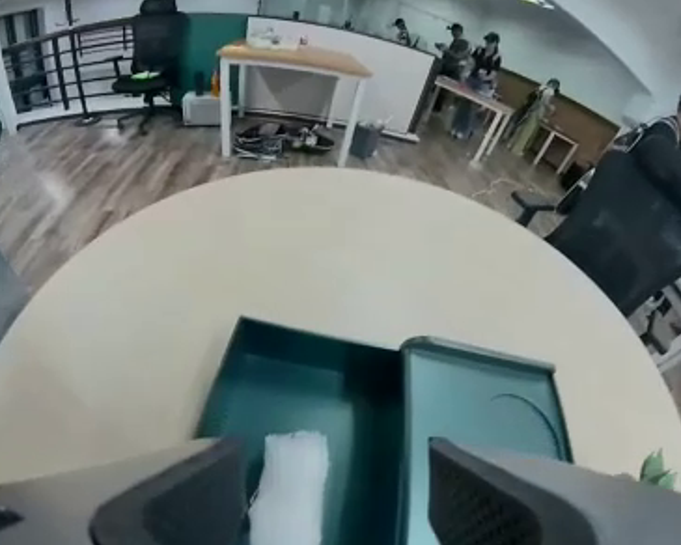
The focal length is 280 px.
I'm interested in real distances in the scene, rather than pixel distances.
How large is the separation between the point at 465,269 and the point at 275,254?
0.28m

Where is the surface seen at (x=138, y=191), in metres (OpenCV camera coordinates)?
(-1.308, -0.559, 1.582)

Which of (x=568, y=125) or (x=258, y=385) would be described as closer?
(x=258, y=385)

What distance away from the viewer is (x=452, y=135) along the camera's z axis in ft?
13.85

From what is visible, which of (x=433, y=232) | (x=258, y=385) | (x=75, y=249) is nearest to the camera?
(x=258, y=385)

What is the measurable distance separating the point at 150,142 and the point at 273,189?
7.951 ft

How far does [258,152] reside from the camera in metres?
2.14

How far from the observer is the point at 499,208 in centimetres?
261.5

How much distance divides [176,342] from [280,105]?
10.324 feet

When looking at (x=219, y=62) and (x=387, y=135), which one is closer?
(x=219, y=62)

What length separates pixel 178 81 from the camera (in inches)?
90.38

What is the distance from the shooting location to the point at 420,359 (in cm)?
18.7

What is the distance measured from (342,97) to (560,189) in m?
3.92

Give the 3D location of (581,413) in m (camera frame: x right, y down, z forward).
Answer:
(0.317, 0.175, 0.275)

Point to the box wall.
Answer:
(405, 467)

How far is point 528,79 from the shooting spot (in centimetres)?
462.5

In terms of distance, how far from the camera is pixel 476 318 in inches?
13.71

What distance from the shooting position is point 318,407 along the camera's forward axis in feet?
0.72
